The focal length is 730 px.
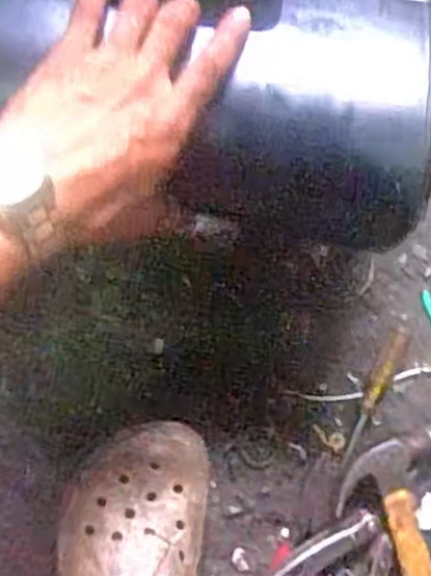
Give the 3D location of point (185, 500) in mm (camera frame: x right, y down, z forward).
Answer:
(-21, 157, 564)

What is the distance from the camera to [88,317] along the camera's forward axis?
595mm

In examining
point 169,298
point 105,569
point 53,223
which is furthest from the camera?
point 169,298

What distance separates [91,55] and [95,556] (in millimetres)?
352

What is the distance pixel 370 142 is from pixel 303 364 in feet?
0.77

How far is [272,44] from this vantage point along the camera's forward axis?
0.41 m

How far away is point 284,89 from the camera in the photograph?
40.7 cm

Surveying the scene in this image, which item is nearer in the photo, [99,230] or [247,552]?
[99,230]

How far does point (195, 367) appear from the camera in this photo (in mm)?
603

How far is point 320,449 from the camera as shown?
1.955ft

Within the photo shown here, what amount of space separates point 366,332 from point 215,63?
27.3 centimetres

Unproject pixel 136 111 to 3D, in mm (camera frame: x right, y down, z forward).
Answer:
(-41, -91, 377)

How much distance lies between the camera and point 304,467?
1.963ft

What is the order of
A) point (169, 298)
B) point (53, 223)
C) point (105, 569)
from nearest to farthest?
point (53, 223)
point (105, 569)
point (169, 298)

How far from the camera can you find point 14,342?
59.4 centimetres

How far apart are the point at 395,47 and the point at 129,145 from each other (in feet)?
0.55

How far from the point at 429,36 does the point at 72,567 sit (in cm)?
44.2

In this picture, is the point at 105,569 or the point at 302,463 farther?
the point at 302,463

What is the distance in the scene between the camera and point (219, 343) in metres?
0.60

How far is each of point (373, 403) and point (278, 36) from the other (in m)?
0.30

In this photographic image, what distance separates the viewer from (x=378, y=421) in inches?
23.10

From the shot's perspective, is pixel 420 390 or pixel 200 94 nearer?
pixel 200 94

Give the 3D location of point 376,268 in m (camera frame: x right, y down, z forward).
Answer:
(0.129, -0.015, 0.577)
